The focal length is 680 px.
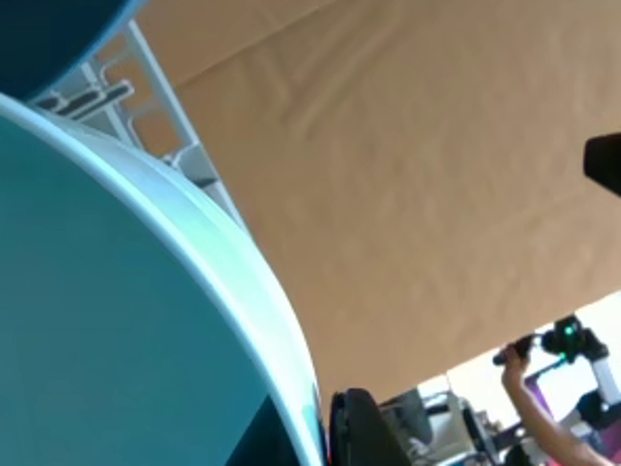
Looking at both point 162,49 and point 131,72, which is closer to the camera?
point 131,72

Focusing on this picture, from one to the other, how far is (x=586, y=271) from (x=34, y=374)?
0.66 meters

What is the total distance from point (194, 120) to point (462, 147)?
27.2cm

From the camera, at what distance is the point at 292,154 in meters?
0.69

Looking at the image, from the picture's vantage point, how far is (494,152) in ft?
2.21

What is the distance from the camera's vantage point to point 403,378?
2.463 feet

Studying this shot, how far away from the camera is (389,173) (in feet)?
2.26

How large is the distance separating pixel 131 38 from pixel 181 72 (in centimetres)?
21.4

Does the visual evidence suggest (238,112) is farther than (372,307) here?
No

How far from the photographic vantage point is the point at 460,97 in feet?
2.17

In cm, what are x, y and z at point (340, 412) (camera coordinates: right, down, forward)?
(0.4, 2.2, 8.5)

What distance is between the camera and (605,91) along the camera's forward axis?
25.59 inches

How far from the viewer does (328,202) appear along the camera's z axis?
701 millimetres

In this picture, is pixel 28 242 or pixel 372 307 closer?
pixel 28 242

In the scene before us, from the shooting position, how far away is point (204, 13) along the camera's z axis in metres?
0.66

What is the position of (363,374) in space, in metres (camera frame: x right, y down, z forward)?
(0.059, 0.152, 0.753)

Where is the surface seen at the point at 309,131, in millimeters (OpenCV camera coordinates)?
(-1, -103, 682)

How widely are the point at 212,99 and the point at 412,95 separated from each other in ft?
0.65

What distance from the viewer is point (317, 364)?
2.466ft

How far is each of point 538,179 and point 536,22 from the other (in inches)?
6.09

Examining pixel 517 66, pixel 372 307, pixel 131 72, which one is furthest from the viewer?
pixel 372 307

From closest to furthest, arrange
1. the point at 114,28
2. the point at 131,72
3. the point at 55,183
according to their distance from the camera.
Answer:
1. the point at 55,183
2. the point at 114,28
3. the point at 131,72

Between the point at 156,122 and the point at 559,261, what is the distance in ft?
1.43
